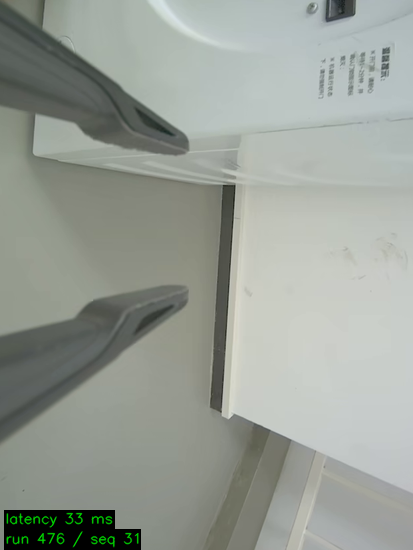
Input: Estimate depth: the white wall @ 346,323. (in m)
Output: ~0.834 m
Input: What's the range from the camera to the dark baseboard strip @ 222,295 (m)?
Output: ~1.027 m
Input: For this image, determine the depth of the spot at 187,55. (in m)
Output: ~0.289 m
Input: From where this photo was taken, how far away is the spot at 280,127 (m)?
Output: ~0.251 m
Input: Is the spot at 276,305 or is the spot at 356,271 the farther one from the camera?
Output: the spot at 276,305
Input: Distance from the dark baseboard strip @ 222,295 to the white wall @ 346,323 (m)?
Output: ~0.353 m
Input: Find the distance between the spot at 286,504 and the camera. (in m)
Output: ~1.434 m
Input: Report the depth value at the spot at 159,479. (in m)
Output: ~0.933 m
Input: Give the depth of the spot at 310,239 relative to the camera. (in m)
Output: ~0.863 m
